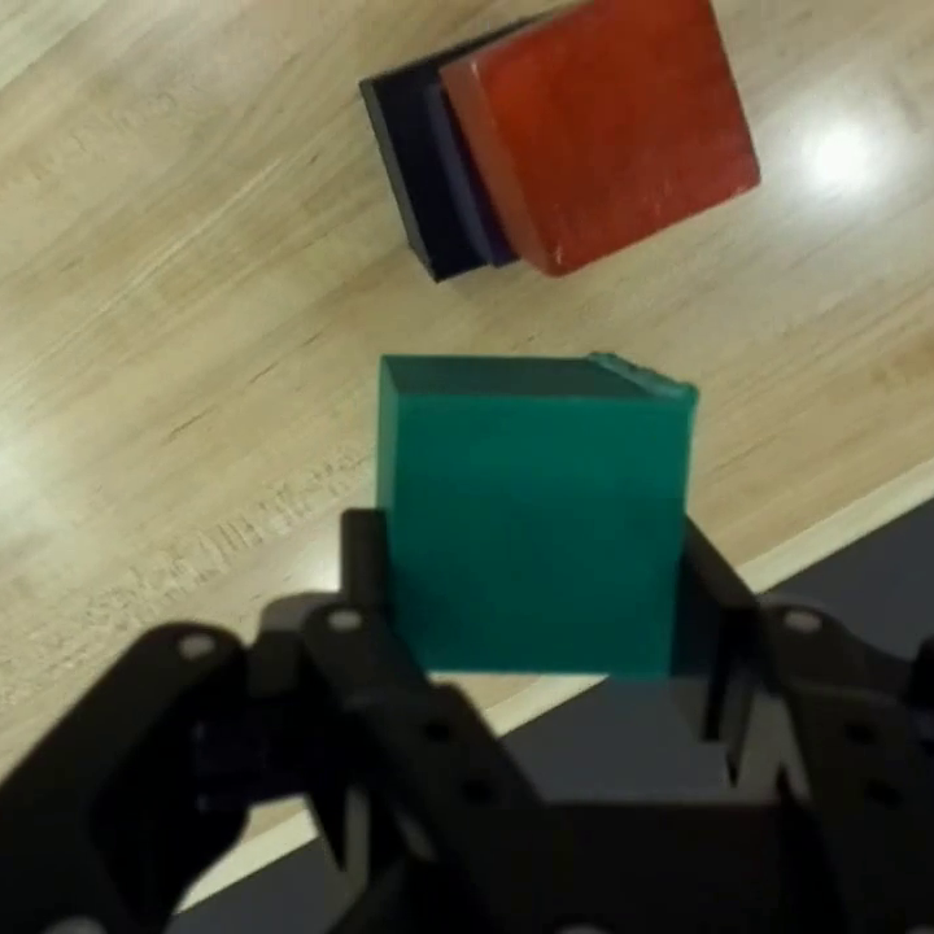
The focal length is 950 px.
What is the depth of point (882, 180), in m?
0.375
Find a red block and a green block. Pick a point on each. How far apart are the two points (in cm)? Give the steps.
Red block: pixel (619, 130), depth: about 20.1 cm
Green block: pixel (533, 506), depth: about 14.3 cm
Offset in the image plane: about 8.3 cm
Depth offset = 20.1 - 14.3 = 5.8 cm
Total distance = sqrt(offset in the image plane^2 + depth offset^2) = sqrt(8.3^2 + 5.8^2) = 10.1 cm
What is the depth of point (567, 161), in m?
0.204
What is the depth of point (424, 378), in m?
0.161
